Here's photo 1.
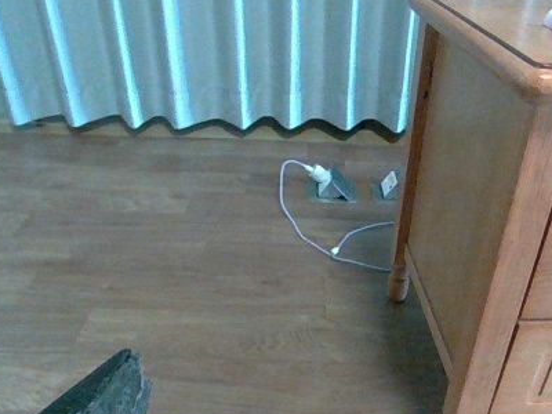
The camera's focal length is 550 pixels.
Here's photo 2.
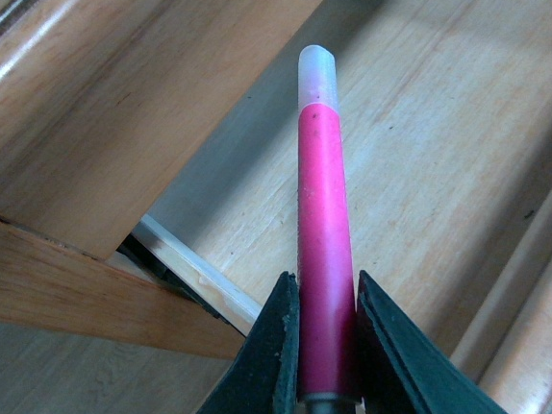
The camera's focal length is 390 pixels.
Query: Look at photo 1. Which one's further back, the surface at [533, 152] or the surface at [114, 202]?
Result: The surface at [114, 202].
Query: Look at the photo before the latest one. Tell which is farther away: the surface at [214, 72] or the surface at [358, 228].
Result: The surface at [214, 72].
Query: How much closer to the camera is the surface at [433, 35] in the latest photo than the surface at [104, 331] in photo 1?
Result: 58.3 cm.
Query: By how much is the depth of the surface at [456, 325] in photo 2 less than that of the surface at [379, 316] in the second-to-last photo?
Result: 70.6 cm.
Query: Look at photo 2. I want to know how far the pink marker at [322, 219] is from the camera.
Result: Approximately 10.6 cm.
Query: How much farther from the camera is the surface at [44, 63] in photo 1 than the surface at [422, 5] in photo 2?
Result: 121.1 cm.
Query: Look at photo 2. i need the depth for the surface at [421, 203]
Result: Approximately 25.6 cm.
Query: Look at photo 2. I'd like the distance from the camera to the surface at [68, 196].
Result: Approximately 14.8 cm.
